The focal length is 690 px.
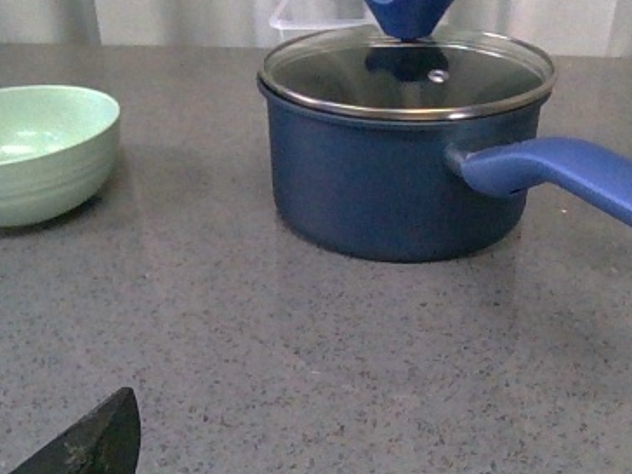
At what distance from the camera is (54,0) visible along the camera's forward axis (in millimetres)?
822

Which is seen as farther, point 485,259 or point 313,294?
point 485,259

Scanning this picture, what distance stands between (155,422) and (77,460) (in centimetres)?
21.3

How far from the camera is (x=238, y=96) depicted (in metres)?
0.651

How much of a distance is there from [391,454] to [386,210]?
0.465ft

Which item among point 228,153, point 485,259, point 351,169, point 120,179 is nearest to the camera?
point 351,169

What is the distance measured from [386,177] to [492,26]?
1.624 feet

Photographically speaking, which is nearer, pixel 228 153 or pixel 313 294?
pixel 313 294

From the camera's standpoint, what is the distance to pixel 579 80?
67.8cm

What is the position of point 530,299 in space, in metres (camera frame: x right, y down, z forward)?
(0.111, 0.032, 0.352)

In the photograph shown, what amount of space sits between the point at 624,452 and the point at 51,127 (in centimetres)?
41.9

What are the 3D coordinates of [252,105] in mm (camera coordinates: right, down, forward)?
(-56, -118, 626)

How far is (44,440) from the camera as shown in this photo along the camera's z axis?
279 mm

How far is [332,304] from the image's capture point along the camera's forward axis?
1.164 ft

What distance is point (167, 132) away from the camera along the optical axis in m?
0.572

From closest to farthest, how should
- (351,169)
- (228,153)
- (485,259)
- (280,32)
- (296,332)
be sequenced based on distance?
(296,332), (351,169), (485,259), (228,153), (280,32)

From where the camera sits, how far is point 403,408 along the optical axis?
287 mm

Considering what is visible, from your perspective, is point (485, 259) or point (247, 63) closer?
point (485, 259)

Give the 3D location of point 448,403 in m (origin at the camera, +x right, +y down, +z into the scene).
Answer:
(0.056, 0.071, 0.288)

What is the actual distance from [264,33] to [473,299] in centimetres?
54.5

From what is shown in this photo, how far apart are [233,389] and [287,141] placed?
147 mm

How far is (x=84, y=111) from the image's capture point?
0.485 metres

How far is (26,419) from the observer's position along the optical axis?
290 mm
